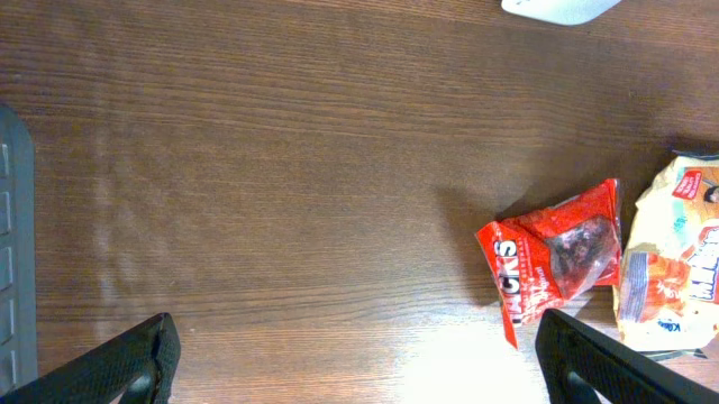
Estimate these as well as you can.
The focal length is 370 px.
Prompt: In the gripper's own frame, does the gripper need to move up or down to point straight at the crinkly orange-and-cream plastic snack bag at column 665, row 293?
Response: down

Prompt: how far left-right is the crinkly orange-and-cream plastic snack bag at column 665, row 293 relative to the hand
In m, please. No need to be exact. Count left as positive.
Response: -0.30

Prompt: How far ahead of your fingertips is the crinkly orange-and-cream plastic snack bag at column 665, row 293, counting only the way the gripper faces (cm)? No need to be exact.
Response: 21

